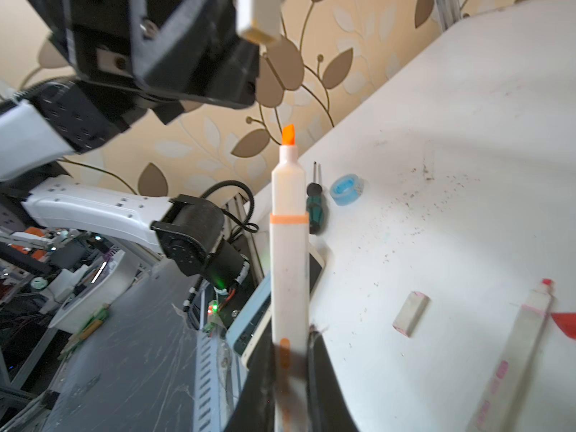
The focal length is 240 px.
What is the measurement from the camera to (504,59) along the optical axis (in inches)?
15.31

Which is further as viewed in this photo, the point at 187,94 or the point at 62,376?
the point at 62,376

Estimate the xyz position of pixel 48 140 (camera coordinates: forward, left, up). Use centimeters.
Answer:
(23.4, 23.1, 6.8)

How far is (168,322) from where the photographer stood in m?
0.452

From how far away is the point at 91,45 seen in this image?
11.9cm

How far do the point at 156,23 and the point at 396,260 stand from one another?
0.273m

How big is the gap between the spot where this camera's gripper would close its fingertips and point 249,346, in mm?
184

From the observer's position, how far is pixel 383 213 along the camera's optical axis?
32.5 centimetres

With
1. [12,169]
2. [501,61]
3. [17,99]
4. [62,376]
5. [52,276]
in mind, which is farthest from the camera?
[52,276]

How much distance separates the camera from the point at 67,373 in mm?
556

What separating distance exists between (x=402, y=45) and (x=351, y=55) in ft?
0.504

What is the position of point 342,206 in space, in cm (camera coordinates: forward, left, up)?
(38.4, -8.8, 1.4)

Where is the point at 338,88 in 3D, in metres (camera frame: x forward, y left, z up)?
(0.649, -0.139, 0.324)

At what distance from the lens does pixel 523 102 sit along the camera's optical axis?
0.307 m

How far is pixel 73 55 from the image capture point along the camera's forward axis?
0.384ft

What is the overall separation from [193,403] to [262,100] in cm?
57.8

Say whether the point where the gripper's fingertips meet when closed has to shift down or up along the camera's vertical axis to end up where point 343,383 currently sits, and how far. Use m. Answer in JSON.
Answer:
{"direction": "down", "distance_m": 0.094}

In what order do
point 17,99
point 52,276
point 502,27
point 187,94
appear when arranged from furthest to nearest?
point 52,276, point 502,27, point 17,99, point 187,94

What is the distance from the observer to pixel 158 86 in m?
0.123

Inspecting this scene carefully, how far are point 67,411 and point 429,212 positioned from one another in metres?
0.683

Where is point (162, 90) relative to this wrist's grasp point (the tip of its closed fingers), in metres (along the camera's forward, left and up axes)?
(0.030, 0.066, 0.110)

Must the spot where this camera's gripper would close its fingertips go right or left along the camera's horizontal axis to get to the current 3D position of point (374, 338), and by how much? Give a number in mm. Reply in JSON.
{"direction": "right", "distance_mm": 82}

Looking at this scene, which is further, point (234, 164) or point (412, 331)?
point (234, 164)

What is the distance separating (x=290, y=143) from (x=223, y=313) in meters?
0.334

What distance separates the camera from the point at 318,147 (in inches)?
22.99

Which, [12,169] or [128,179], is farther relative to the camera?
[128,179]

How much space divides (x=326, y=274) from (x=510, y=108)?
0.317m
